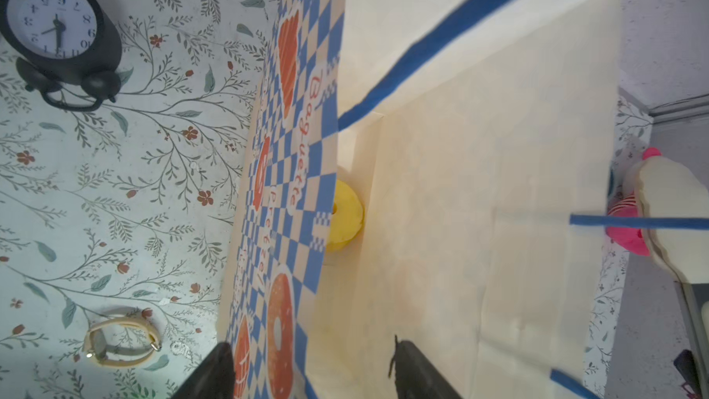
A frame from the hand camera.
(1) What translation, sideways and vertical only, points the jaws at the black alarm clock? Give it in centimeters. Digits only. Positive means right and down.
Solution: (-25.1, -12.4)
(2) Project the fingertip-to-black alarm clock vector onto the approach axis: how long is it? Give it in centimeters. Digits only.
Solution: 24.4
